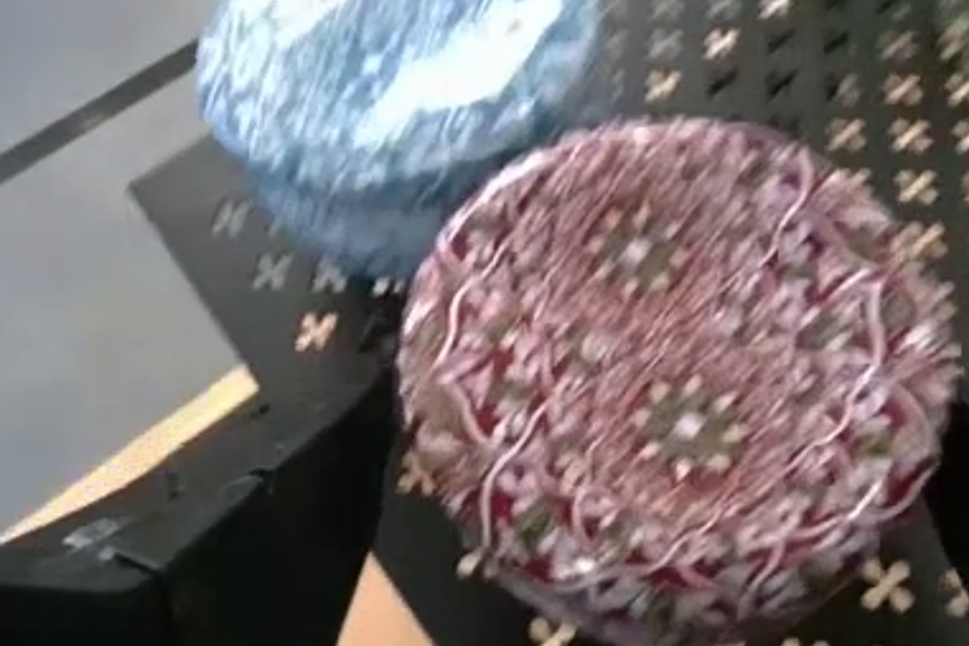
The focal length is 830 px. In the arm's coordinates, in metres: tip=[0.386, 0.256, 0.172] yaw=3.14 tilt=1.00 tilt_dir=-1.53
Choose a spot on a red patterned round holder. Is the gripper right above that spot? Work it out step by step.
Red patterned round holder: at (680, 364)
Spot straight below the gripper: (656, 426)
Error right in the image: about 0.002 m
Error up in the image: about -0.004 m
Image right, in the arm's axes = (cos(yaw), sin(yaw)) = (cos(3.14), sin(3.14)) = (-1.000, 0.002)
Image up, in the arm's axes = (-sin(yaw), cos(yaw)) = (-0.002, -1.000)
Move = error right * image right + error up * image up = 0.002 * (-1.000, 0.002) + (-0.004) * (-0.002, -1.000) = (-0.002, 0.004) m
Goal = tip + move = (0.386, 0.256) + (-0.002, 0.004) = (0.384, 0.260) m
Length of the move = sqrt((-0.002)^2 + 0.004^2) = 0.004 m
Lined up (within 0.02 m)? 0.004 < 0.02, so yes
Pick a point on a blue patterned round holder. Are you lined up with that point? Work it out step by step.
Blue patterned round holder: at (398, 44)
Spot straight below the gripper: (656, 426)
Error right in the image: about -0.032 m
Error up in the image: about 0.041 m
Image right, in the arm's axes = (cos(yaw), sin(yaw)) = (cos(3.14), sin(3.14)) = (-1.000, 0.002)
Image up, in the arm's axes = (-sin(yaw), cos(yaw)) = (-0.002, -1.000)
Move = error right * image right + error up * image up = -0.032 * (-1.000, 0.002) + 0.041 * (-0.002, -1.000) = (0.032, -0.041) m
Goal = tip + move = (0.386, 0.256) + (0.032, -0.041) = (0.418, 0.215) m
Length of the move = sqrt(0.032^2 + (-0.041)^2) = 0.052 m
Lined up (within 0.02 m)? 0.052 >= 0.02, so no
